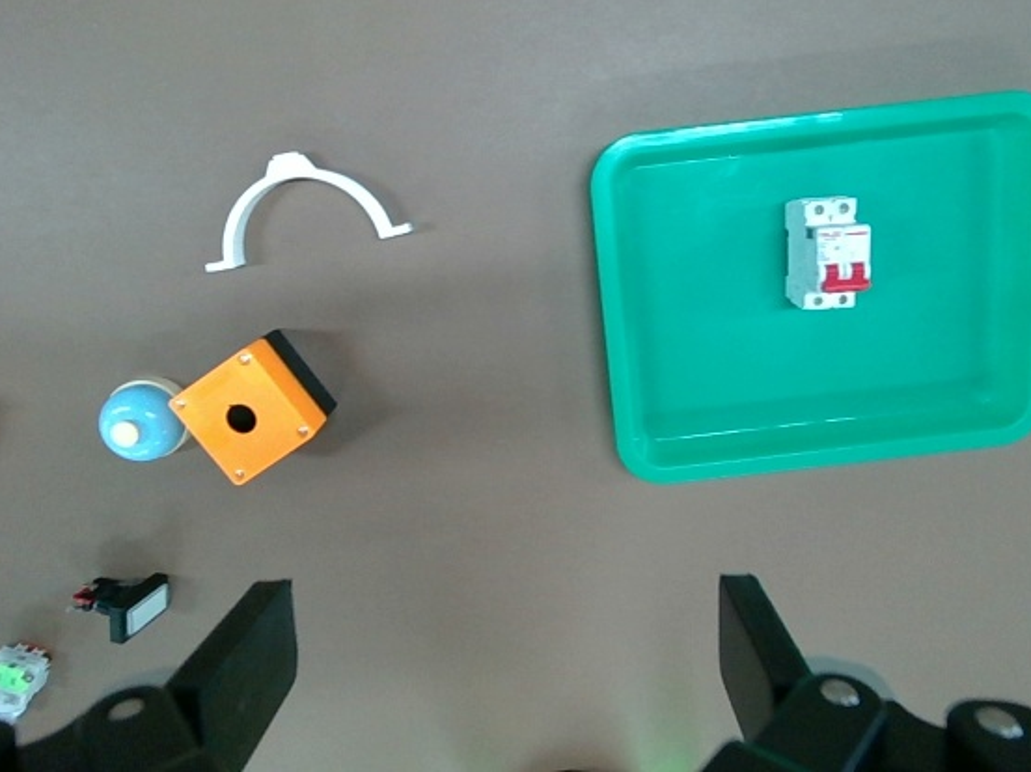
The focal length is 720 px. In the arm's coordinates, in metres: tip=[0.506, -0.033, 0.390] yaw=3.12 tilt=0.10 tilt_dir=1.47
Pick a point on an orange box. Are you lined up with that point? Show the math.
Orange box: pixel (261, 403)
Going straight down, the gripper lands at: (538, 297)
Offset right in the picture ~ -0.191 m
Offset up in the picture ~ -0.060 m
Picture right, in the arm's axes = (cos(yaw), sin(yaw)) = (cos(3.12), sin(3.12)) = (-1.000, 0.022)
Picture up, in the arm's axes = (-sin(yaw), cos(yaw)) = (-0.022, -1.000)
Move = offset right * picture right + offset up * picture up = -0.191 * (-1.000, 0.022) + (-0.060) * (-0.022, -1.000) = (0.192, 0.056) m
Goal = tip + move = (0.506, -0.033) + (0.192, 0.056) = (0.698, 0.023) m
Length of the move = sqrt(0.192**2 + 0.056**2) = 0.200 m
Lined up (within 0.02 m)? 0.200 >= 0.02, so no
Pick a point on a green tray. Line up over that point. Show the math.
Green tray: pixel (733, 381)
Going straight down, the gripper lands at: (538, 297)
Offset right in the picture ~ 0.151 m
Offset up in the picture ~ -0.069 m
Picture right, in the arm's axes = (cos(yaw), sin(yaw)) = (cos(3.12), sin(3.12)) = (-1.000, 0.022)
Picture up, in the arm's axes = (-sin(yaw), cos(yaw)) = (-0.022, -1.000)
Move = offset right * picture right + offset up * picture up = 0.151 * (-1.000, 0.022) + (-0.069) * (-0.022, -1.000) = (-0.149, 0.072) m
Goal = tip + move = (0.506, -0.033) + (-0.149, 0.072) = (0.357, 0.039) m
Length of the move = sqrt((-0.149)**2 + 0.072**2) = 0.165 m
Already lined up (within 0.02 m)? 0.165 >= 0.02, so no
